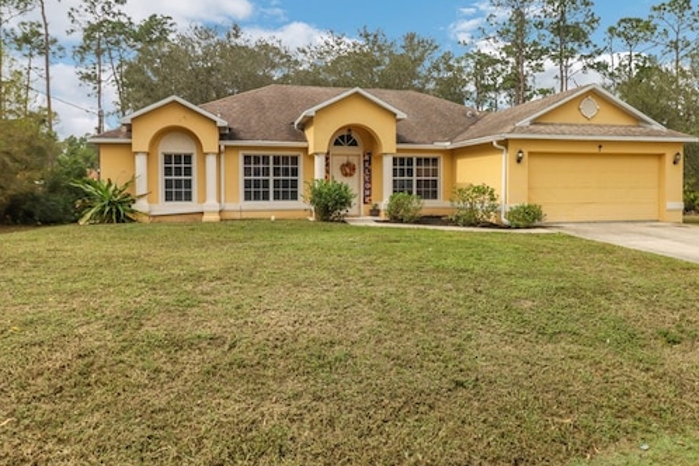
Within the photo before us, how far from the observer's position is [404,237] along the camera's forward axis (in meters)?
10.7

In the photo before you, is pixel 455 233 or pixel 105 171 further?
pixel 105 171

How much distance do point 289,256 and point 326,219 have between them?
7.19 metres

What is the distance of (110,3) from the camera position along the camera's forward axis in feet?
116

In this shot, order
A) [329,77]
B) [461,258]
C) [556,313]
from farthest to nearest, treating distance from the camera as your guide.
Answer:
[329,77]
[461,258]
[556,313]

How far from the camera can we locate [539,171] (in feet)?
51.0

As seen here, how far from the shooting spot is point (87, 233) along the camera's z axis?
11.6 m

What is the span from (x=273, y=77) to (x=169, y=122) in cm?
1870

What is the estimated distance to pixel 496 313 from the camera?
5963mm

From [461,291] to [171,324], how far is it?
138 inches

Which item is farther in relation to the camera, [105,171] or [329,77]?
[329,77]

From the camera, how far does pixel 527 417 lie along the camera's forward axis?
427 cm

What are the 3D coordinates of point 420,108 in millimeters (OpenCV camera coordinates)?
(2955, -5155, 20915)

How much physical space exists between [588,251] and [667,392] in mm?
4957

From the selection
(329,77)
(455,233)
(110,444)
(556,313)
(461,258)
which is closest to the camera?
(110,444)

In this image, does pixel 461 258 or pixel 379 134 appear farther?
pixel 379 134

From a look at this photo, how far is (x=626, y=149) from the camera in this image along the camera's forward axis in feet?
51.6

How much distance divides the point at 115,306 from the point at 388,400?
327 centimetres

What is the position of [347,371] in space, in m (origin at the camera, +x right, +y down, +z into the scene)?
(-0.01, 1.27, 4.74)

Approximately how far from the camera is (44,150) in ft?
66.1

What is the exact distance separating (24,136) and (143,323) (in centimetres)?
1719

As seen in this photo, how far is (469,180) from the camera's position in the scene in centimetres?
1763

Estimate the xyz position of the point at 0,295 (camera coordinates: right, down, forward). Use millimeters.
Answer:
(-4014, 715, 6142)
